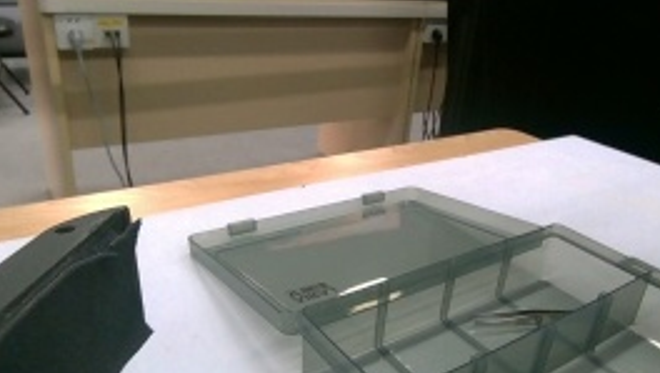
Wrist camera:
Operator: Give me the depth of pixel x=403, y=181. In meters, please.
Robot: Looks like 0.509 m.
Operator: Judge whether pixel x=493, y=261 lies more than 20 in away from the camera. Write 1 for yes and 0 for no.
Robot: 0
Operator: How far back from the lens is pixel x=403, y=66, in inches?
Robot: It's roughly 72.4 in from the lens.
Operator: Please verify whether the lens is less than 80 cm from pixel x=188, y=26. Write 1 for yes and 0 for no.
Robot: 0
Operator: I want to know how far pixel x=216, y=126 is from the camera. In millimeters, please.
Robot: Somewhere near 1638 mm.
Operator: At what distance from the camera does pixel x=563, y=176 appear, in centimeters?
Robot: Somewhere near 54.2 cm.
